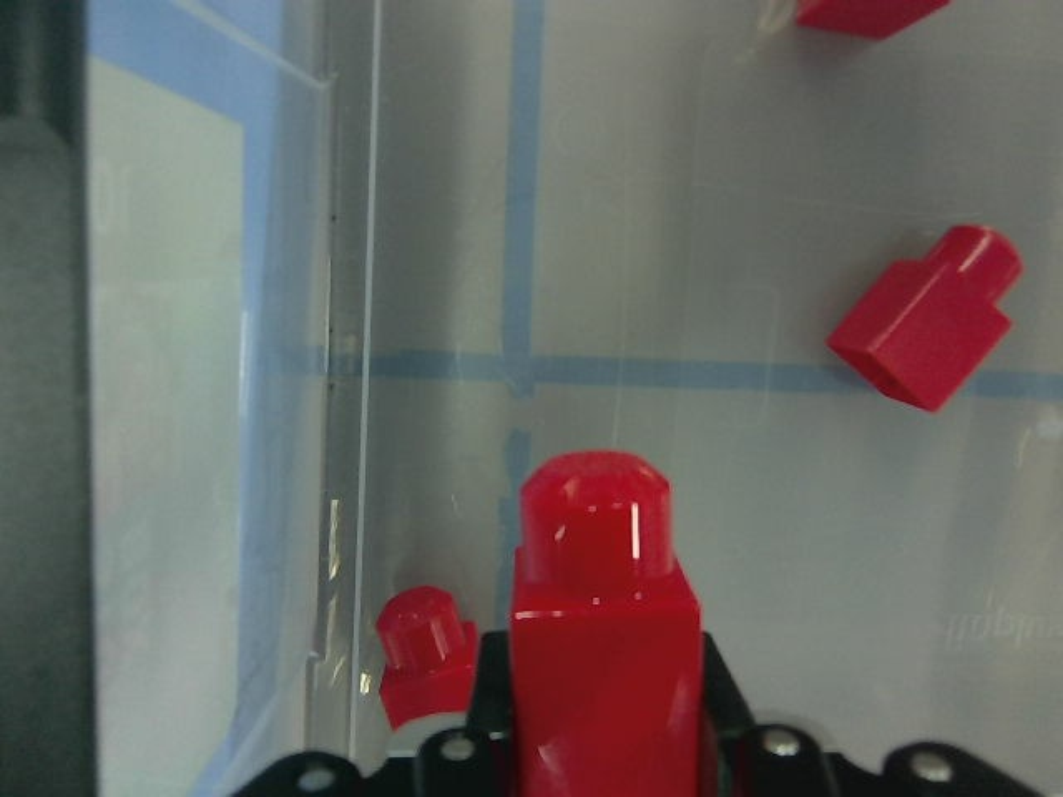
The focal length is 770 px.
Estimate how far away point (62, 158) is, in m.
0.090
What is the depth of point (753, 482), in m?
0.274
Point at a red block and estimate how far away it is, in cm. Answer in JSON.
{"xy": [927, 322], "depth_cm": 23.2}
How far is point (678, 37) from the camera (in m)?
0.245
